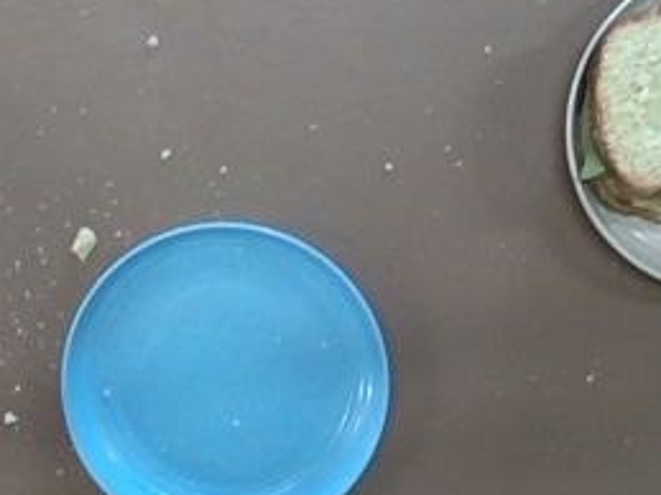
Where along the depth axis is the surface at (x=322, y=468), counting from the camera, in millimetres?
around 617 mm
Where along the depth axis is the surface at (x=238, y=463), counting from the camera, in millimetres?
around 620 mm
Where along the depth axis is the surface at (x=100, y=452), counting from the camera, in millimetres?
around 600 mm
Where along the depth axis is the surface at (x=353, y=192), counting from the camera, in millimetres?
around 616 mm
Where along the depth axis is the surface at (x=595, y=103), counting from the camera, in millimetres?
around 583 mm
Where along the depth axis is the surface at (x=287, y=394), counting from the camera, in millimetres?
around 617 mm
